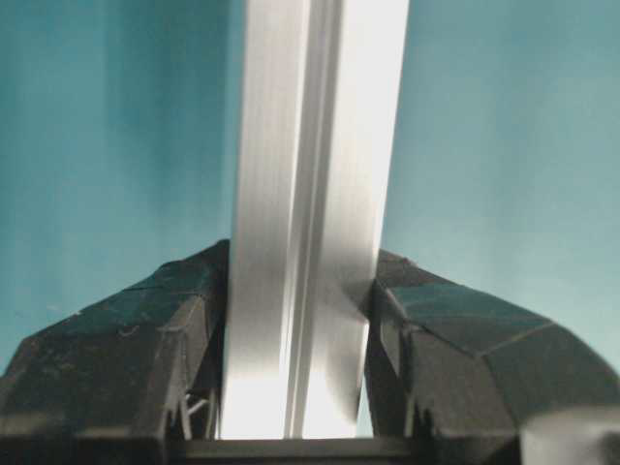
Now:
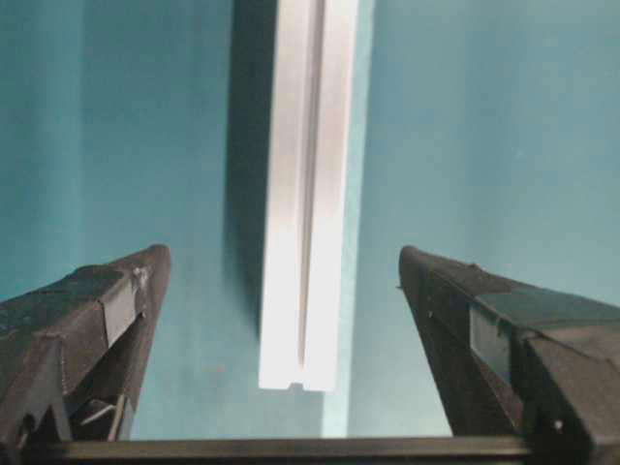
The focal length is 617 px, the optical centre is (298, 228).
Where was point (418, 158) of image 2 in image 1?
[471, 145]
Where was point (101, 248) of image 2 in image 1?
[125, 219]
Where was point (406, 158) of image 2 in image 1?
[458, 145]
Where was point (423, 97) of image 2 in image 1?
[487, 78]
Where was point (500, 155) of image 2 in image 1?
[560, 148]
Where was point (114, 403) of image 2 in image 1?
on the gripper
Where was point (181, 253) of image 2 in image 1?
[209, 230]
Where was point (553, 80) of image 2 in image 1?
out of view
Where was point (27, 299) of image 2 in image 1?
on the gripper
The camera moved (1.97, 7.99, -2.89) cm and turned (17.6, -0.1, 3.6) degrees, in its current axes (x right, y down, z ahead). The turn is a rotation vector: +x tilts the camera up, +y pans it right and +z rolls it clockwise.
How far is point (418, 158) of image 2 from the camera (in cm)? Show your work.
Same point in image 1: (471, 145)
Lens distortion: small
Corrected for the turn = (471, 145) rotated by (-17.6, 0.1, -3.6) degrees = (473, 325)
Disparity in y = 325 - 158 = 167 px
Pixels from centre = 325 - 228 = 97 px
Depth = (focal length * move down - pixels from centre * move ahead) / disparity = (617 * 7.99 - 97 * (-2.89)) / 167 = (4929.83 - (-280.33)) / 167 = 5210.16 / 167 = 31.2 cm
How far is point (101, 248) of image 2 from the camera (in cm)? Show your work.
Same point in image 1: (125, 219)
Lens distortion: small
Corrected for the turn = (125, 219) rotated by (-17.6, 0.1, -3.6) degrees = (124, 425)
Disparity in y = 425 - 248 = 177 px
Pixels from centre = 425 - 228 = 197 px
Depth = (focal length * move down - pixels from centre * move ahead) / disparity = (617 * 7.99 - 197 * (-2.89)) / 177 = (4929.83 - (-569.33)) / 177 = 5499.16 / 177 = 31.1 cm
